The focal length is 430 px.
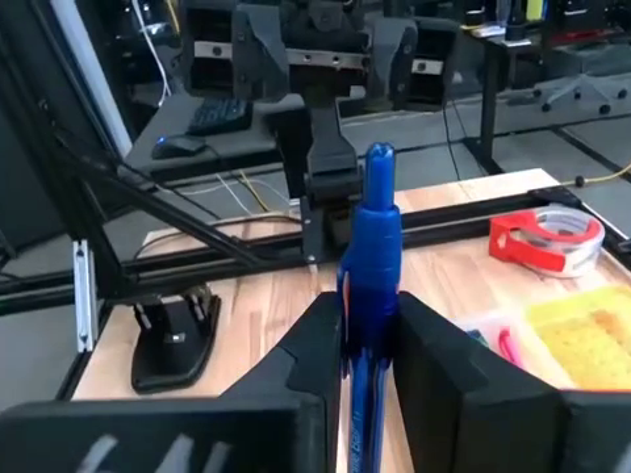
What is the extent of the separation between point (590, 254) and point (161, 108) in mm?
1171

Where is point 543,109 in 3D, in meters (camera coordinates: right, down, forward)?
(1.753, -0.974, 3.196)

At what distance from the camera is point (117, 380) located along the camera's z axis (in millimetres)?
528

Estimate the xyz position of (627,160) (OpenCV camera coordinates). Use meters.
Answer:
(1.816, -0.439, 2.396)

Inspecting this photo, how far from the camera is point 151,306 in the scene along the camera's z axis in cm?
56.6

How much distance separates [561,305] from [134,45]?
362.5cm

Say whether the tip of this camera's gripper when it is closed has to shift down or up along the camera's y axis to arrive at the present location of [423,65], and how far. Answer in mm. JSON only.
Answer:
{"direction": "up", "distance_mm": 141}

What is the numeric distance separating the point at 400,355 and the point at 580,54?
4012 millimetres

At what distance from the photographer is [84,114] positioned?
2949 millimetres

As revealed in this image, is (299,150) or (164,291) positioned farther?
(299,150)

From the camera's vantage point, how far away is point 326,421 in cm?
5.8

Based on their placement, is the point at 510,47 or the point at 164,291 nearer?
the point at 164,291

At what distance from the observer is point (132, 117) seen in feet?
11.260

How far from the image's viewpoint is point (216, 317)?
0.587 metres

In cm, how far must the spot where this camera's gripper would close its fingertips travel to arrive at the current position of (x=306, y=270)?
54.6

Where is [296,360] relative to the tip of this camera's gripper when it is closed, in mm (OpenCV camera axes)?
(-17, 1, -40)

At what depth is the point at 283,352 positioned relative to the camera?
7.2 centimetres

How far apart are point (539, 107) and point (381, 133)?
1.254m

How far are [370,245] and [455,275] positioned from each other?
53.8 centimetres

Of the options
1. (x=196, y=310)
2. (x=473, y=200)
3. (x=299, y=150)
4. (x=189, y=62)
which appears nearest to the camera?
(x=189, y=62)

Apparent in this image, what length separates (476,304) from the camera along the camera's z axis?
21.24 inches

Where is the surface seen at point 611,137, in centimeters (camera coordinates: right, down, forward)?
(193.1, -64.6, 268.8)

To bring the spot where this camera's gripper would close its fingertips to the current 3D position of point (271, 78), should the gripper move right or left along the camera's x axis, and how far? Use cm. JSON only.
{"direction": "left", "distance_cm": 4.2}

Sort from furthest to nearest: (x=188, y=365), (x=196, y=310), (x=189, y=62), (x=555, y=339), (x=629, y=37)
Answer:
(x=629, y=37)
(x=196, y=310)
(x=188, y=365)
(x=555, y=339)
(x=189, y=62)

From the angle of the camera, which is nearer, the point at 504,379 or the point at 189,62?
the point at 504,379

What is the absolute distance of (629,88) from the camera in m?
3.224

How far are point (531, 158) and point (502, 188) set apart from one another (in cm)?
214.6
